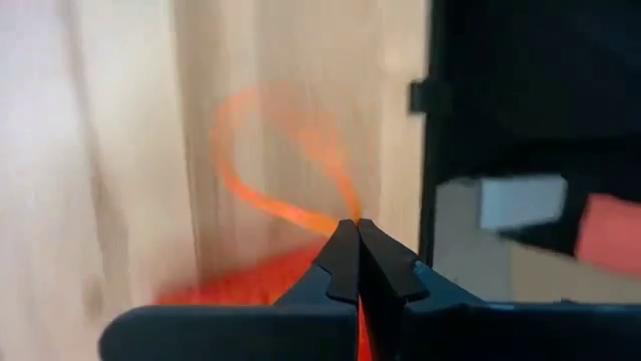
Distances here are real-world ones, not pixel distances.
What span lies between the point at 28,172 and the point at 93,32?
2.86 inches

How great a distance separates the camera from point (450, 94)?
0.880 feet

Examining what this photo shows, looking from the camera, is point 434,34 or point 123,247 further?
point 434,34

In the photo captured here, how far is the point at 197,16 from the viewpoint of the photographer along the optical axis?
6.77 inches

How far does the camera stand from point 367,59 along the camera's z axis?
22.7cm

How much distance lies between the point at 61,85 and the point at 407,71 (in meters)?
0.21

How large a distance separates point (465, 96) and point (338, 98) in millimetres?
129

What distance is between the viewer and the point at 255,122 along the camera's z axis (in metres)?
0.20

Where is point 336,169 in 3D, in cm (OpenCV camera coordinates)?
(0.9, -1.0, 23.2)

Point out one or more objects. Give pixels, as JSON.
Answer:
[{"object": "orange rubber band", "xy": [262, 159]}]

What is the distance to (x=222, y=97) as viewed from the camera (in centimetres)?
18.6

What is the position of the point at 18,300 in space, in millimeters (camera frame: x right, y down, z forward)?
(-149, 57, 157)

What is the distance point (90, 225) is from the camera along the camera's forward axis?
0.544ft

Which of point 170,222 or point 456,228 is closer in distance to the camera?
point 170,222

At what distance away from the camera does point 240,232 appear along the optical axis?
8.10 inches

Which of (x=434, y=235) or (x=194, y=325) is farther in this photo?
(x=434, y=235)

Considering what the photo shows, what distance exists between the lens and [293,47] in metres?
0.20

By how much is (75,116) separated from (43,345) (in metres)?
0.12
